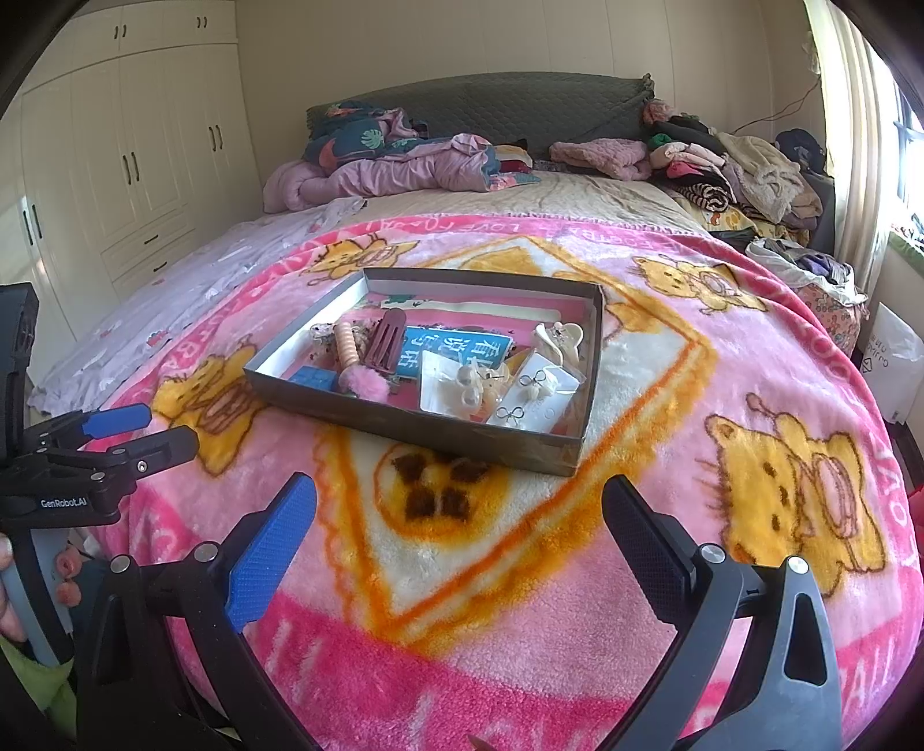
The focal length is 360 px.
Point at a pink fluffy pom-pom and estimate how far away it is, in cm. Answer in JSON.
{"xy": [357, 379], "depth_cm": 27.0}
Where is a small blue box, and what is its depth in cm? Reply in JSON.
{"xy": [306, 374], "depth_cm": 29.7}
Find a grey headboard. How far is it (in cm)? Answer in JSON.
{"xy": [543, 108], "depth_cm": 149.0}
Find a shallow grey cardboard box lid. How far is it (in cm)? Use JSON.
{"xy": [540, 452], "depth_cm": 21.4}
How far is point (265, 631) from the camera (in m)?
0.155
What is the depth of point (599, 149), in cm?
127.3
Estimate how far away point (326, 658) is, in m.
0.145
